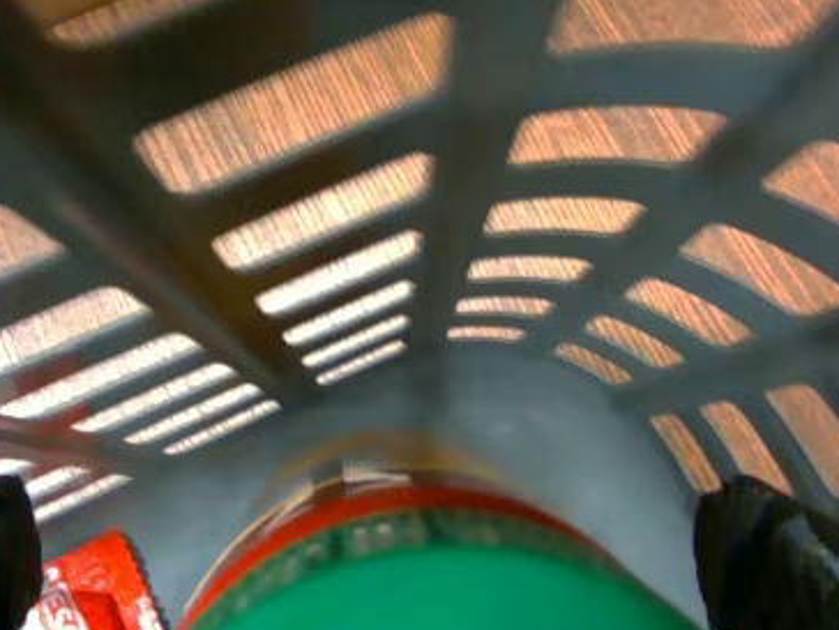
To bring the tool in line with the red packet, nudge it left.
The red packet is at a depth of 17.1cm.
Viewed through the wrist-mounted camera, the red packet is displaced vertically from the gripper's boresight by 8.1cm down.
